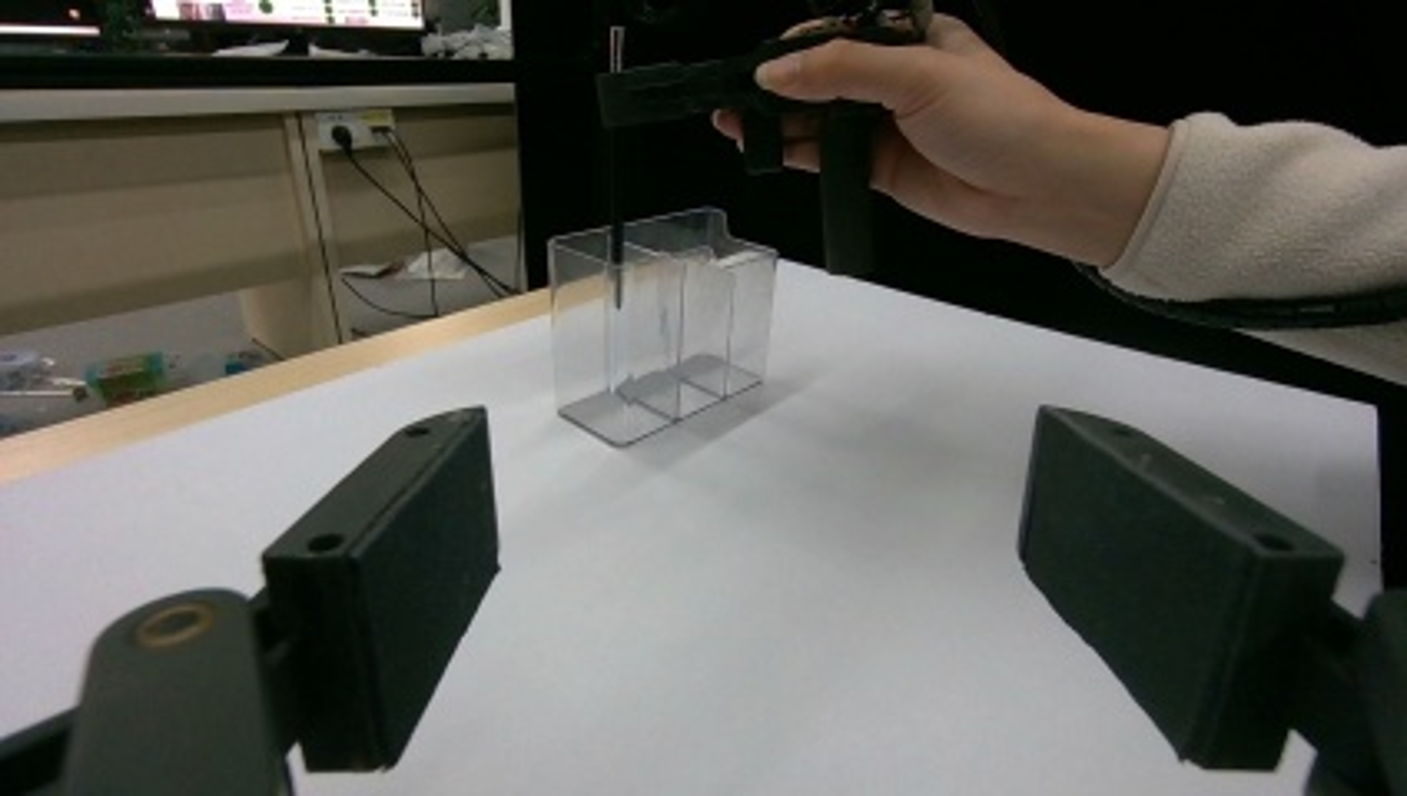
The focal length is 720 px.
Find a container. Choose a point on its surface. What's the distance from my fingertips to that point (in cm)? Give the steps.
Where the fingertips would meet: pixel (764, 445), depth ≈ 11.4 cm
Container: pixel (665, 326), depth ≈ 37.5 cm
Forward = object depth - fingertip depth = 37.5 - 11.4 = 26.1 cm
Right of the fingertips ≈ -3.0 cm
Down from the fingertips ≈ -4.5 cm
Distance = √(forward² + right² + down²) = √(26.1² + (-3.0)² + (-4.5)²) = 26.7 cm
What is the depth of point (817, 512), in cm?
34.7
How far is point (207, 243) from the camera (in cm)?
138.7
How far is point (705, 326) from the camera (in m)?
0.40
